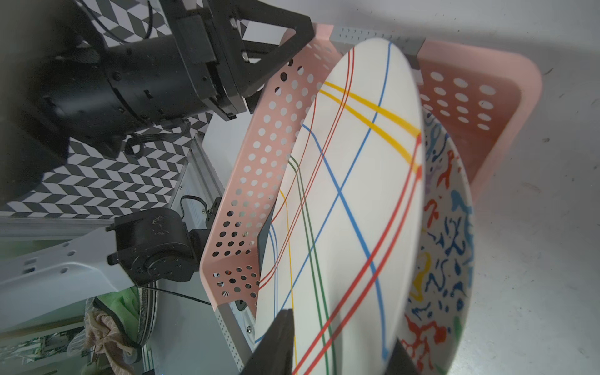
how far past the spot at pixel x=417, y=57 is the spot at pixel x=160, y=302, depth-wise -> About 41 centimetres.
how far past the spot at pixel x=180, y=86 is the spot at pixel x=153, y=337, depth-wise -> About 38 centimetres.
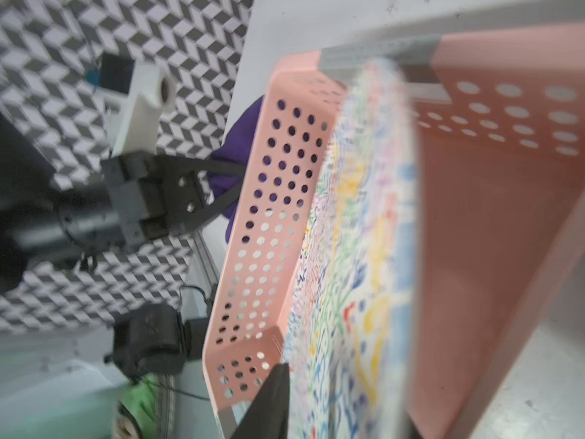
how far past the spot at pixel x=514, y=418 is the spot at pixel x=259, y=350, depth-wise -> About 15 centimetres.
how far past the spot at pixel x=553, y=316 is the spot at pixel x=256, y=372, depth-wise -> About 14 centimetres.
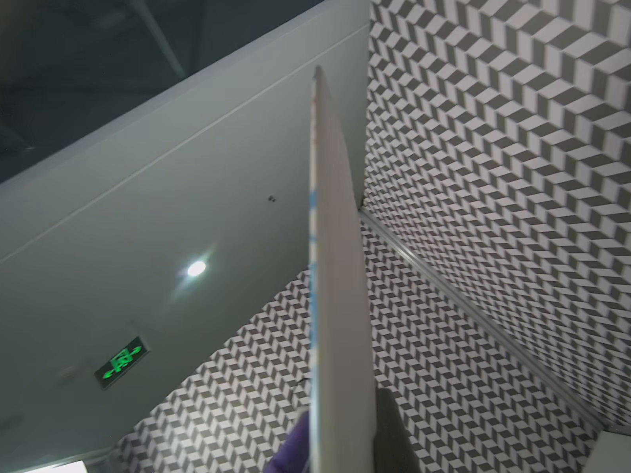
how far past the spot at pixel x=483, y=58 is the spot at pixel x=611, y=443, depth-wise -> About 20 centimetres.
how far past the spot at pixel x=627, y=76 is the spot at pixel x=513, y=449, depth-wise -> About 36 centimetres.
